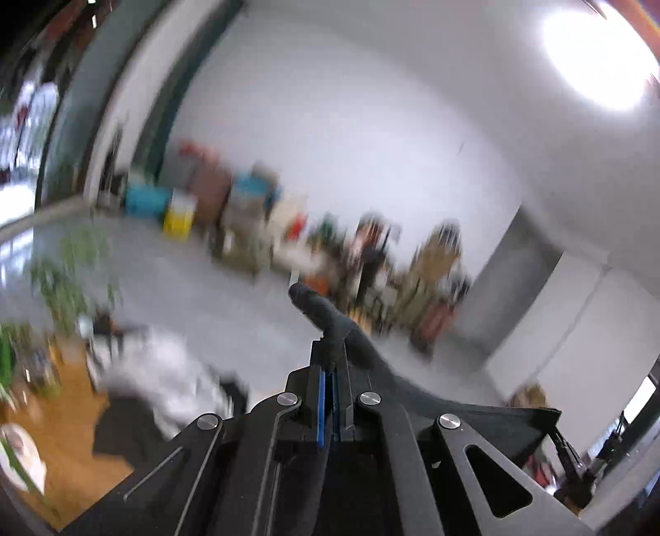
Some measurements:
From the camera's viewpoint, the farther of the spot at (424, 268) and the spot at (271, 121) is the spot at (424, 268).
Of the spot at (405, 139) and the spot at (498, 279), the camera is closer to the spot at (405, 139).
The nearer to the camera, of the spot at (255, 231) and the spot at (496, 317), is the spot at (255, 231).
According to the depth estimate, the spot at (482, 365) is 339 cm from the camera.
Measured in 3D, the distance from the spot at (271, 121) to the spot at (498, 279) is 387 cm.
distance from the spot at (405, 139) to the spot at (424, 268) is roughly 148 cm
